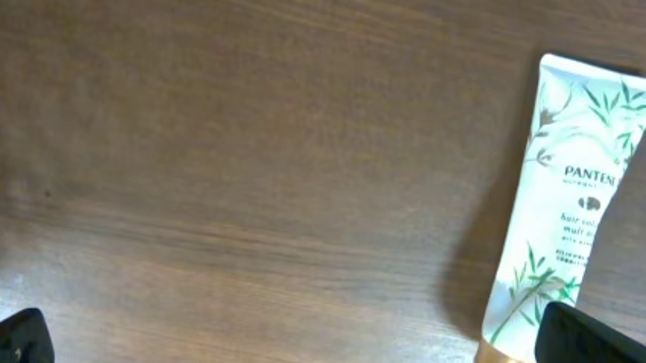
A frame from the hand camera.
gap fingertips the tube near x=595, y=102 = 28 centimeters
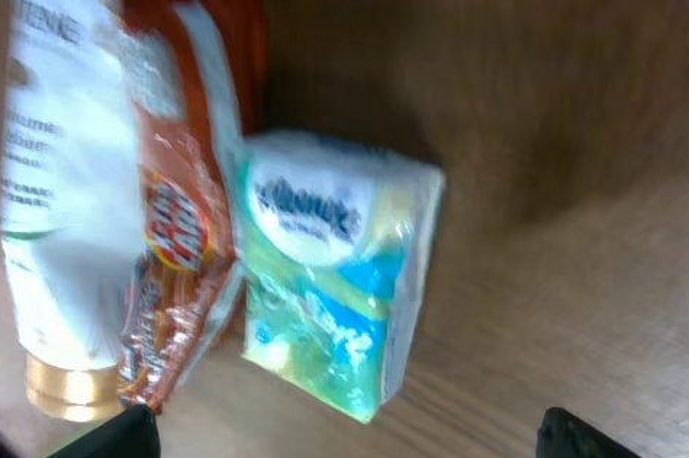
gap fingertips the green packet near x=338, y=200 = 5 centimeters
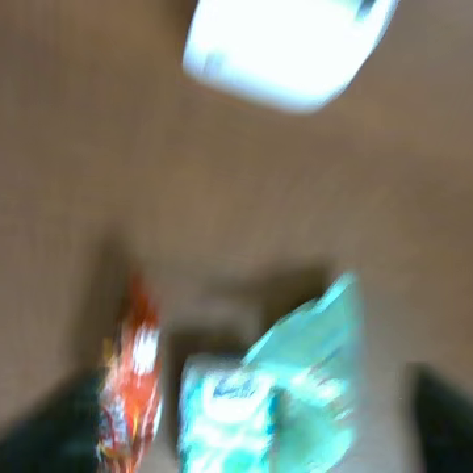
gap fingertips the green packet near x=306, y=352 = 16 centimeters
